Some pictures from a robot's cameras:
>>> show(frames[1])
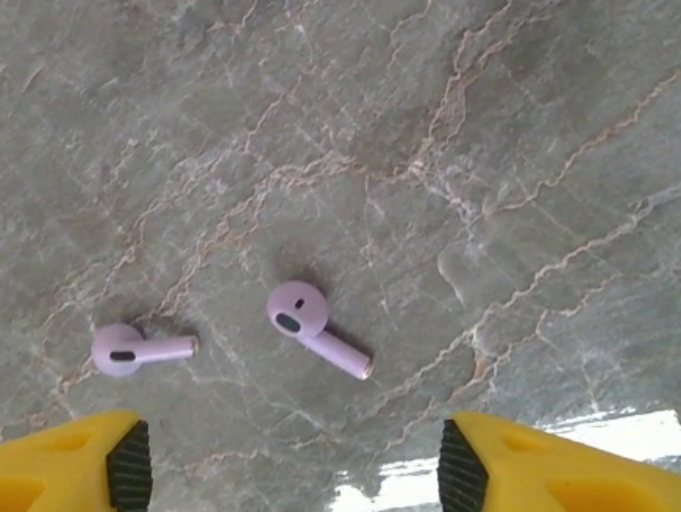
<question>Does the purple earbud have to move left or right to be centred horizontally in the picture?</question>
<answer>right</answer>
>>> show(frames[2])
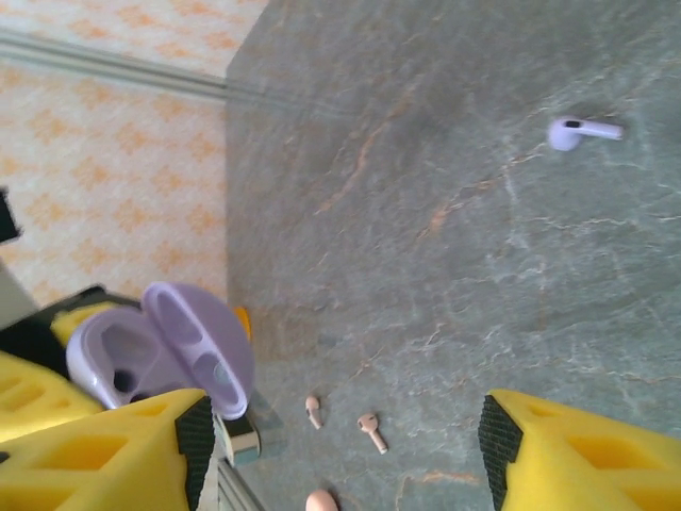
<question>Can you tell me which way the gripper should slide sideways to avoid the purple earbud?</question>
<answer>left</answer>
